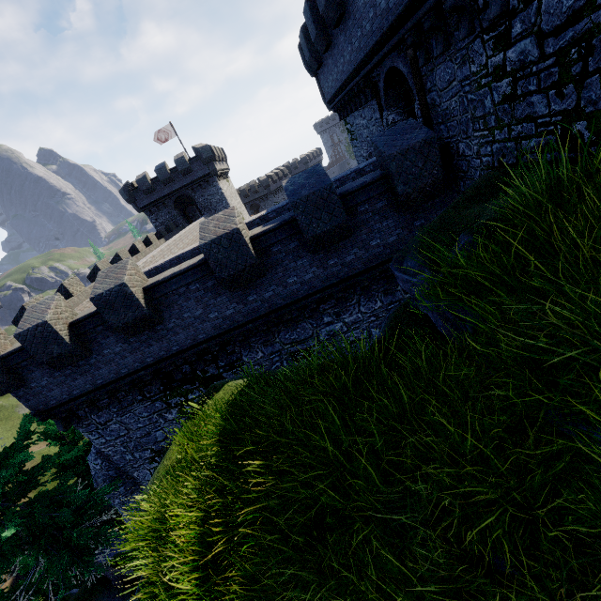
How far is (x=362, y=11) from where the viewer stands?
935cm

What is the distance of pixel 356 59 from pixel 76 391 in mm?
16557

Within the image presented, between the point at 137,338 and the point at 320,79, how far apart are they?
57.9 ft

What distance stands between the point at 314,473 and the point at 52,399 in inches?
514

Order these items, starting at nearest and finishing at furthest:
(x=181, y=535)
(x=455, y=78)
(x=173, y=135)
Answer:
(x=181, y=535)
(x=455, y=78)
(x=173, y=135)

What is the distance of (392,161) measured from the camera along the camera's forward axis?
27.4 ft

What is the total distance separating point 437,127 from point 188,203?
34596mm

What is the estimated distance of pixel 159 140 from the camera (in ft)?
116

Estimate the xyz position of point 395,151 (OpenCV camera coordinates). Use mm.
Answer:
(2619, -4090, 8258)

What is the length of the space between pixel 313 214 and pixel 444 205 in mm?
4249

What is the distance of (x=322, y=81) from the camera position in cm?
1766

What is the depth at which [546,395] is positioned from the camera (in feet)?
7.36

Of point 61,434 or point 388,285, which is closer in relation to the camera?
point 388,285

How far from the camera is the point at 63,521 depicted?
952cm

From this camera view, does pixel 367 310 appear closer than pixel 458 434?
No

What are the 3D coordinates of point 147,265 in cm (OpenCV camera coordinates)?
(-954, -220, 1878)

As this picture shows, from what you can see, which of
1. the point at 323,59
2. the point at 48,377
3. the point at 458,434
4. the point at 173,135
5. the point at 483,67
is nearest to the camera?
the point at 458,434

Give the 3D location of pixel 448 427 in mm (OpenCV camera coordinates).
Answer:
(1326, 1140, 2693)

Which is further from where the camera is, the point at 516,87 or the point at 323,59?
the point at 323,59

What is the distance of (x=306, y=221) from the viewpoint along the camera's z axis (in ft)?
29.1

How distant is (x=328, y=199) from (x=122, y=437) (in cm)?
1326

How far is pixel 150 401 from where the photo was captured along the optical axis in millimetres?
12547

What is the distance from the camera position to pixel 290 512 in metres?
3.03
